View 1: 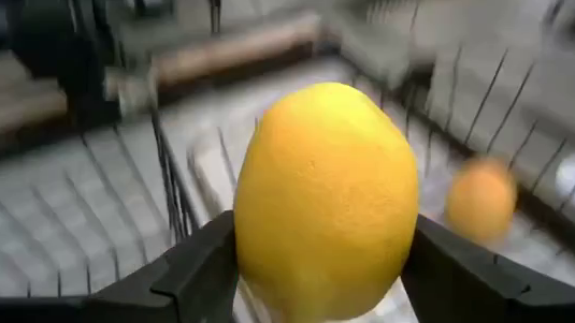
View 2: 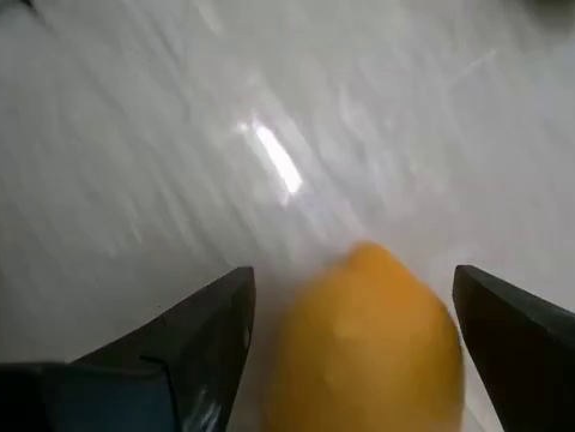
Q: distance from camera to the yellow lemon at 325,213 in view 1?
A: Depth: 7.9 cm.
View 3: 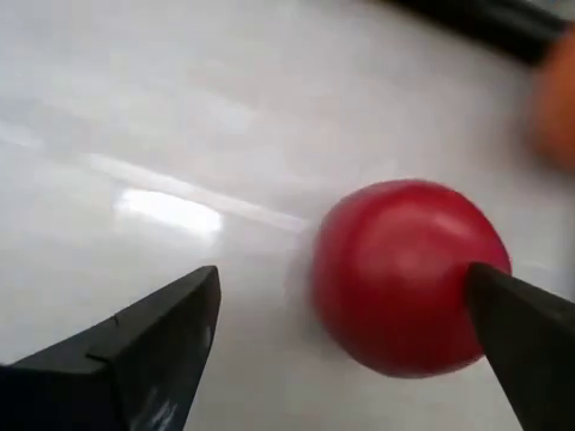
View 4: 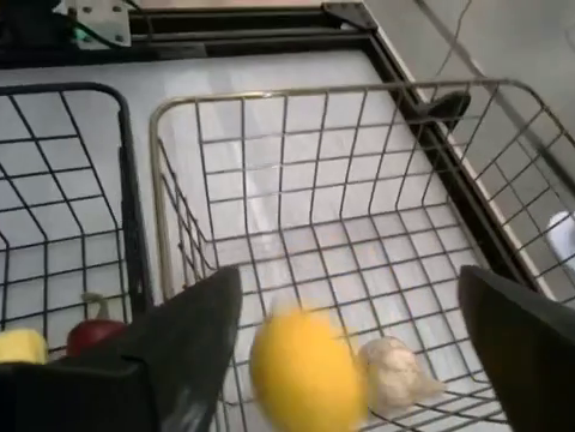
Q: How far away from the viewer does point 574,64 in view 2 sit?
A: I'd estimate 16.0 cm.
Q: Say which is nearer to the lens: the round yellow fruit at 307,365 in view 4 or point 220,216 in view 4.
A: the round yellow fruit at 307,365 in view 4
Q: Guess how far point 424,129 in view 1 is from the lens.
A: I'd estimate 45.6 cm.
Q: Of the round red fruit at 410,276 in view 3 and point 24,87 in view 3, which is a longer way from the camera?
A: Probably point 24,87 in view 3.
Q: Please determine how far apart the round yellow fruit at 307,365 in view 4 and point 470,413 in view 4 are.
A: Around 18.1 cm, point to point.
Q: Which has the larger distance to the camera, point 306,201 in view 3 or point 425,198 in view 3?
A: That would be point 306,201 in view 3.
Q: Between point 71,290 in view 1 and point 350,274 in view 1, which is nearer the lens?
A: Point 350,274 in view 1 is nearer.
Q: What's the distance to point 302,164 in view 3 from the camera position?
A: 17.1 cm.
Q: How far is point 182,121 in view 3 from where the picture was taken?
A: Roughly 16.7 cm from the viewpoint.
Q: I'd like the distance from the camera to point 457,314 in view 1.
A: Depth: 7.2 cm.
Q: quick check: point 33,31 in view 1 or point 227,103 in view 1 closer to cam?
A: Point 33,31 in view 1 is in front.
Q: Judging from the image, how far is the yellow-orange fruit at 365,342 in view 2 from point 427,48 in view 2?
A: Close to 11.9 cm.
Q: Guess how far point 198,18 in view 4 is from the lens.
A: 50.0 cm.
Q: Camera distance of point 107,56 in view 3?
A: Approximately 16.8 cm.
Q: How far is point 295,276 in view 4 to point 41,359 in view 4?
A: About 18.0 cm, straight-line.
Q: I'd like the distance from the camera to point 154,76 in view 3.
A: I'd say 16.9 cm.
